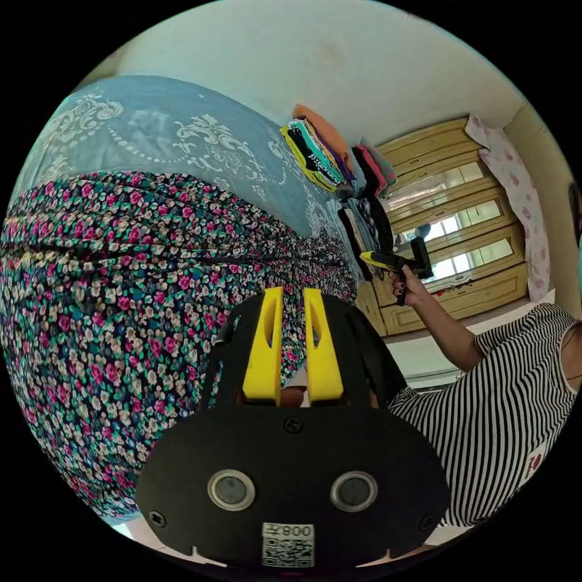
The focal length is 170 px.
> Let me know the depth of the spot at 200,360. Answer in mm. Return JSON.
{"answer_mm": 193}
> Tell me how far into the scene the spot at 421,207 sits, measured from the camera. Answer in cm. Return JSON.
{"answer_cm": 113}
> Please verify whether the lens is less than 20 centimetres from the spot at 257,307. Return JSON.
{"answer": true}
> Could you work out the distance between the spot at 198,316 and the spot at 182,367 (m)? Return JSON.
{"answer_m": 0.07}
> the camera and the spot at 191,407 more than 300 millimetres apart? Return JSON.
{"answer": false}
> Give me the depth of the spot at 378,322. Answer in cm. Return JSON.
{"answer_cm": 178}
